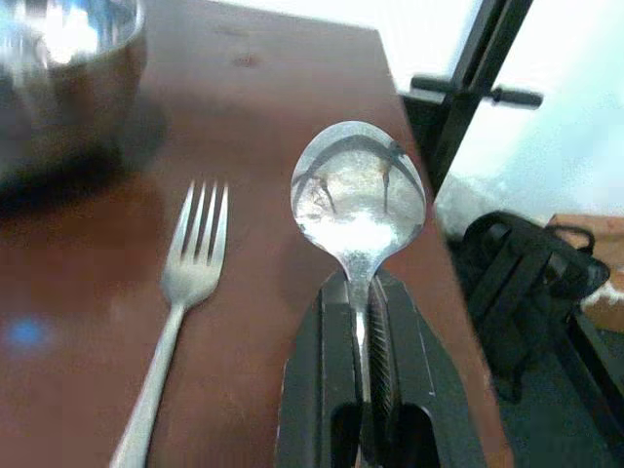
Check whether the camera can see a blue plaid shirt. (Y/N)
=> N
How far from the camera would you say the spoon is, in mm?
=> roughly 125 mm
distance camera the spot at (77, 222)
Report lengths in mm.
=> roughly 173 mm
Which lies at a shorter distance from the camera: the spot at (81, 236) or the spot at (377, 247)?
=> the spot at (377, 247)
